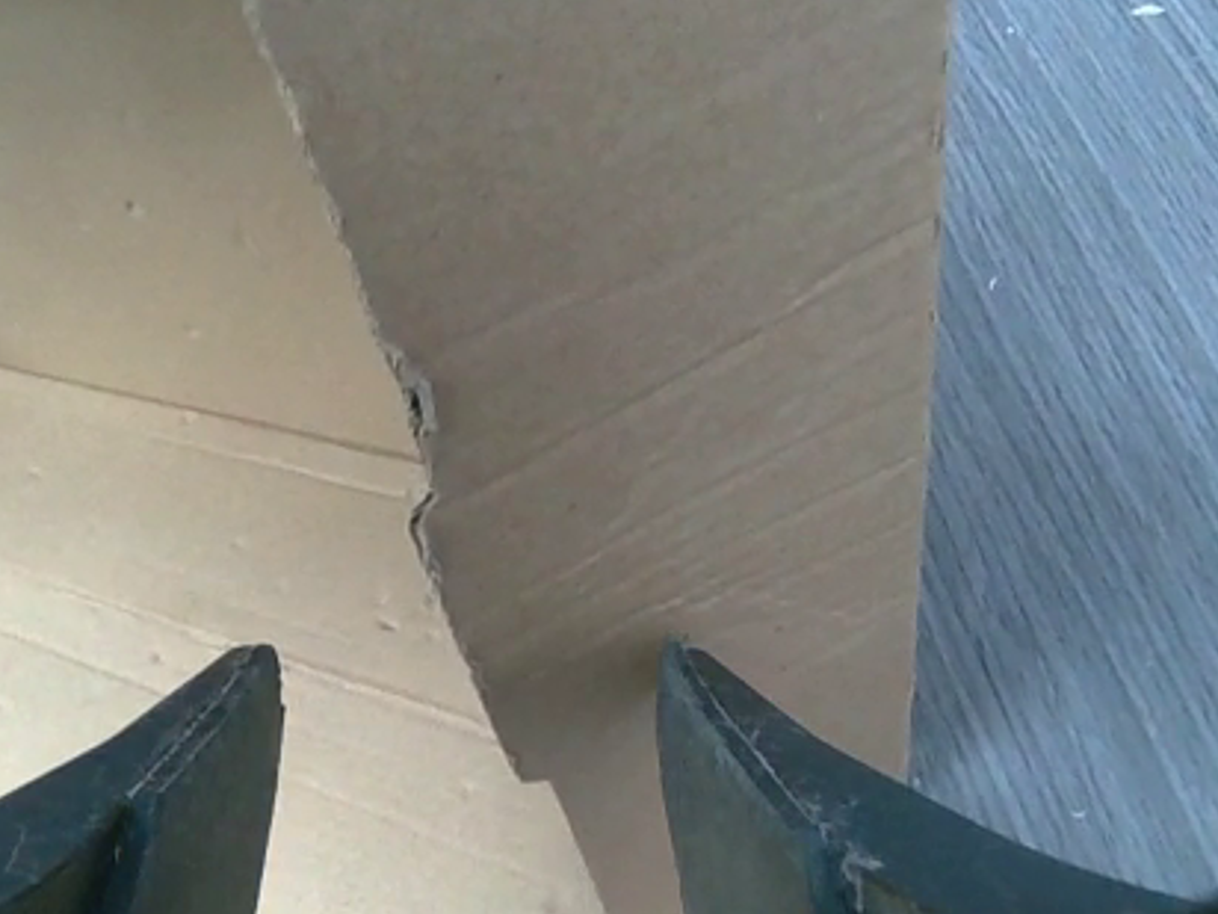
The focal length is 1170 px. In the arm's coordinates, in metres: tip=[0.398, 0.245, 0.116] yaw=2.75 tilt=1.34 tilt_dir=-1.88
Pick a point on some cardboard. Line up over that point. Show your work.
Cardboard: pixel (527, 244)
Spot straight below the gripper: (625, 818)
Gap right in the picture ~ 0.026 m (as if seen from straight overhead; perspective puts the point's pixel left of the landing spot)
Gap up in the picture ~ 0.019 m
Picture right, in the arm's axes = (cos(yaw), sin(yaw)) = (cos(2.75), sin(2.75)) = (-0.924, 0.382)
Picture up, in the arm's axes = (-sin(yaw), cos(yaw)) = (-0.382, -0.924)
Move = gap right * picture right + gap up * picture up = 0.026 * (-0.924, 0.382) + 0.019 * (-0.382, -0.924) = (-0.031, -0.008) m
Goal = tip + move = (0.398, 0.245) + (-0.031, -0.008) = (0.367, 0.237) m
Distance to move = sqrt((-0.031)**2 + (-0.008)**2) = 0.032 m
Lined up before the move (within 0.02 m)? 0.032 >= 0.02, so no
